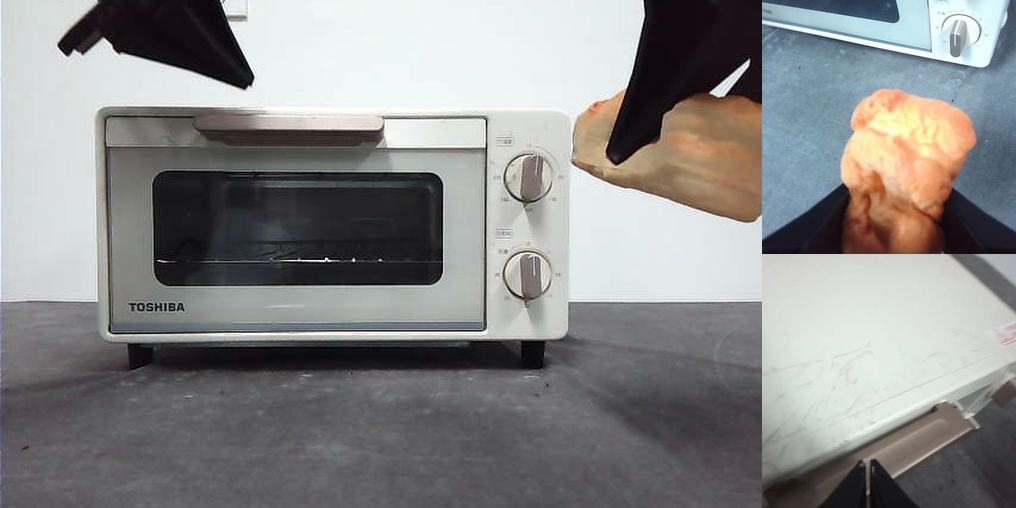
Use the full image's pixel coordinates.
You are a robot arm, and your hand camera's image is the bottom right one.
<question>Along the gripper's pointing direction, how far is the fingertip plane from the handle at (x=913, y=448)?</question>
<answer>3 cm</answer>
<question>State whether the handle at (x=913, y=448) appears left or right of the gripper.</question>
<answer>Right</answer>
